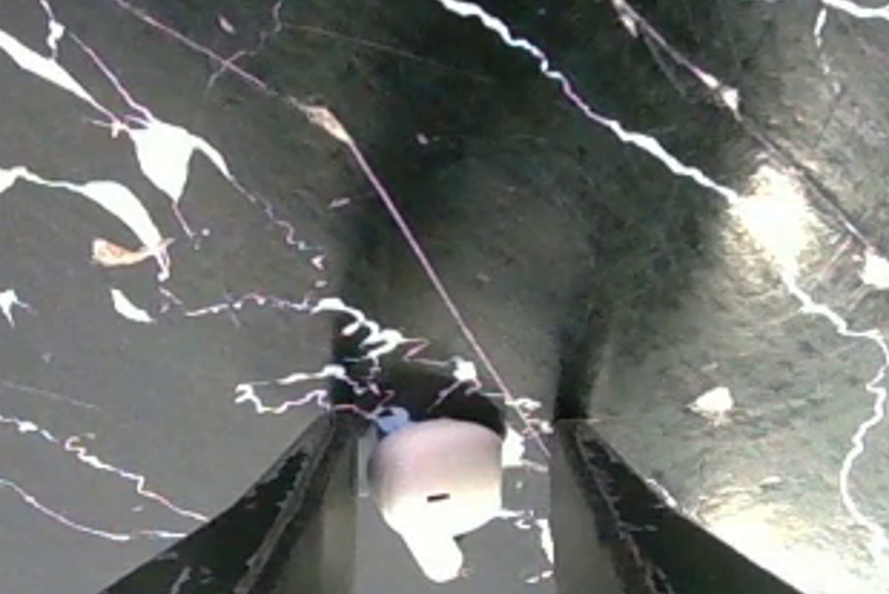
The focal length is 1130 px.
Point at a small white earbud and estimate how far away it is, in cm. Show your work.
Location: (440, 477)
Edges: (371, 496), (500, 496)
Size in the image = 500 - 371 = 129 px
Real size ≈ 1.7 cm
Depth = focal length × real size / size in the image = 1130 × 1.7 / 129 = 14.9 cm
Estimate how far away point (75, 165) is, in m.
0.130
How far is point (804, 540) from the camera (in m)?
0.159
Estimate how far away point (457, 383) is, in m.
0.146
